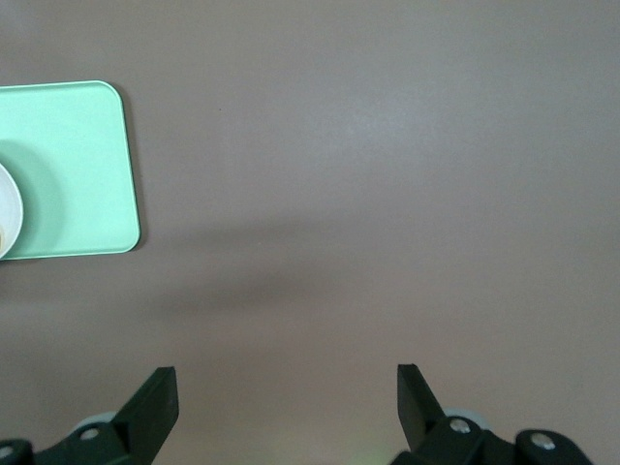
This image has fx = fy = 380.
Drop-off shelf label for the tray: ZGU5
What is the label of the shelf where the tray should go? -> Shelf ZGU5
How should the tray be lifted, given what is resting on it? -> Keep it level and lift it slowly so the white round dish doesn't slide or tip.
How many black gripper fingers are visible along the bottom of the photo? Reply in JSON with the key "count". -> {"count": 2}
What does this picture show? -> A mint-green tray with a white round dish on it sits at the left edge of a plain grey-brown surface, with two black gripper fingers at the bottom.
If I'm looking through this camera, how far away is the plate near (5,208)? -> 59.5 centimeters
